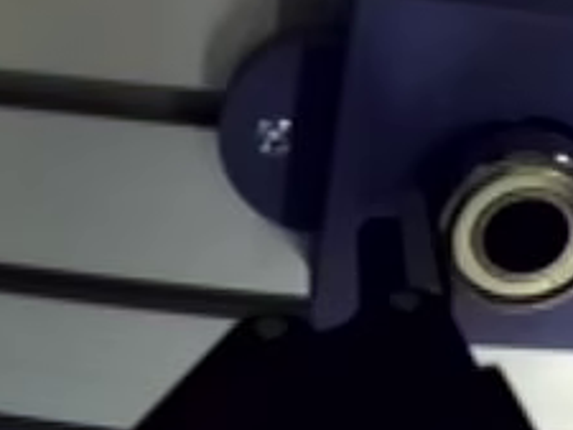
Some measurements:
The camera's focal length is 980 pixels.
When you look at this picture and think about how far things are from the camera, which would you say is nearer, the blue housing at (515,64) or the spot at (21,426)? The blue housing at (515,64)
The spot at (406,80) is less than 33 centimetres from camera, true? Yes
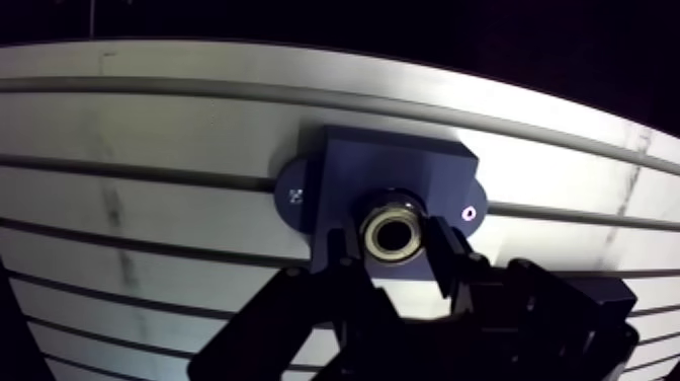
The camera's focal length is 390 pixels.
The spot at (160,345) is less than 40 centimetres from camera, true? Yes
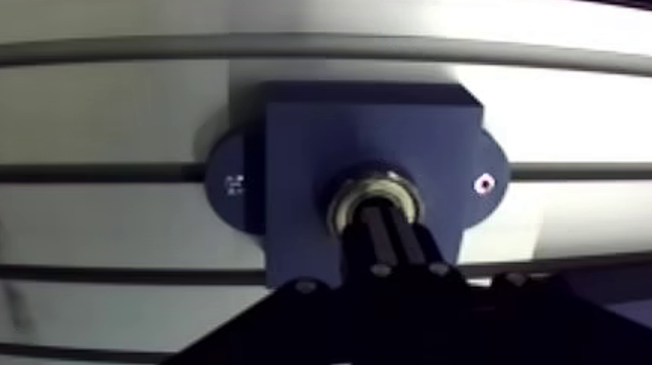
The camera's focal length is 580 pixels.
The housing at (308,142) is less than 10 centimetres from camera, true? No
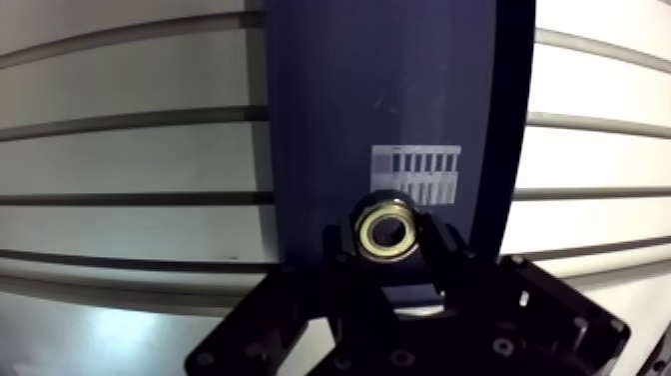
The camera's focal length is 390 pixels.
The small metal bearing at (387,229) is less than 10 centimetres from camera, true? No
